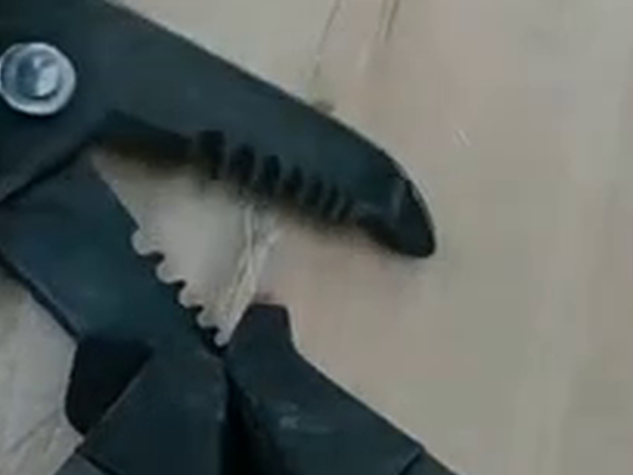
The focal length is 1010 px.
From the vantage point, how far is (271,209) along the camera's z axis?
14.0 centimetres

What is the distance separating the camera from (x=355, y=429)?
0.268ft

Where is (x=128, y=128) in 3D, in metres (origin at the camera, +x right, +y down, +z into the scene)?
(-0.025, -0.014, 0.128)

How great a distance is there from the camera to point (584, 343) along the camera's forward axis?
0.152m

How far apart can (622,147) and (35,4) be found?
0.095 m

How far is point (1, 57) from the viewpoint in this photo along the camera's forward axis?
0.122m

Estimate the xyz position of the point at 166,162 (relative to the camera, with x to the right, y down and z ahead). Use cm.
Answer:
(-2.1, -1.0, 13.5)

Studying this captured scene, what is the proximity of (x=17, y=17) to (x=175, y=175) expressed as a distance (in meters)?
0.030

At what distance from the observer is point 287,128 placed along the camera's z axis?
0.446 feet

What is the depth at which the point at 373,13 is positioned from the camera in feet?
0.519

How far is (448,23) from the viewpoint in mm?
164

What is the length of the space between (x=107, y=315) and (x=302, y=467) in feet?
0.176

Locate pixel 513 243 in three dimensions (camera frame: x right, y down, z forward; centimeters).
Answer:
(2.8, 0.1, 15.3)

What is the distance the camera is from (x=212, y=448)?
7.6 centimetres

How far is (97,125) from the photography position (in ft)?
0.411
